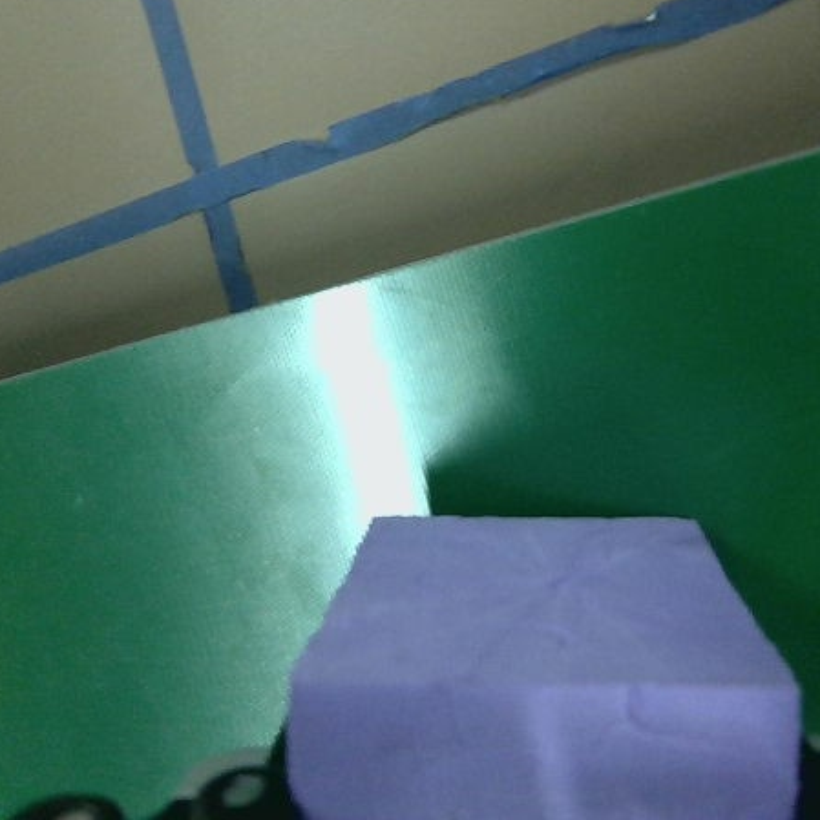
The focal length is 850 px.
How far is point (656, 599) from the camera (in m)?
0.127
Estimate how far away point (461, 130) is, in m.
0.219
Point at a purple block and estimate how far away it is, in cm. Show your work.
Pixel: (537, 672)
Edges: (294, 668), (788, 668)
Span in the image = 788 - 294 = 494 px
Physical span ~ 6.5 cm
Distance = focal length * physical span / span in the image = 850 * 6.5 / 494 = 11.2 cm
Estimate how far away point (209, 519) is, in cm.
18.2
